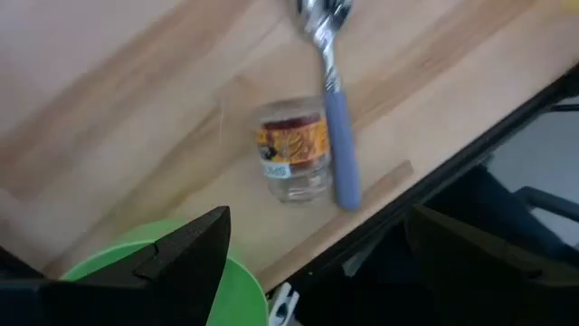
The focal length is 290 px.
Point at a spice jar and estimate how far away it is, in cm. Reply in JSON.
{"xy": [292, 129], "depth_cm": 15.6}
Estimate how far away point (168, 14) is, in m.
0.16
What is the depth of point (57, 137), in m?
0.16
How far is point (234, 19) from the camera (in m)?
0.17
